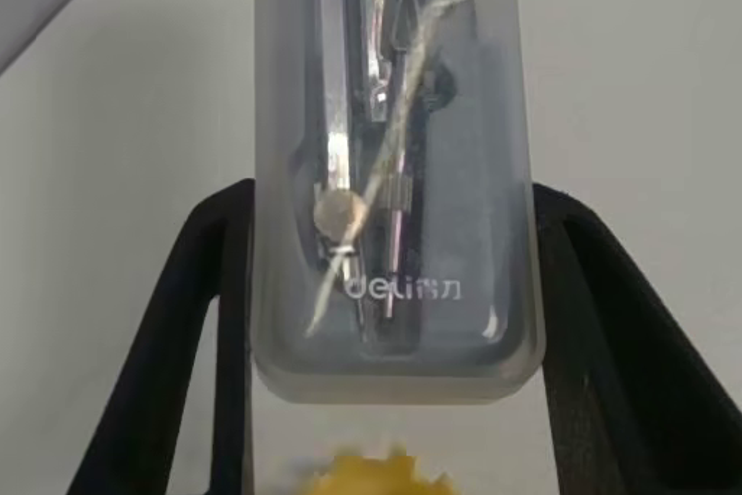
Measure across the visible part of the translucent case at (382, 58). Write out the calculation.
Physical span ~ 3.3 cm
Endpoints: (256, 58), (519, 58)
Apparent span = 519 - 256 = 263 px
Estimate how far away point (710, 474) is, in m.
0.08
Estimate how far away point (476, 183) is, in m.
0.11
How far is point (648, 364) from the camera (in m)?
0.09
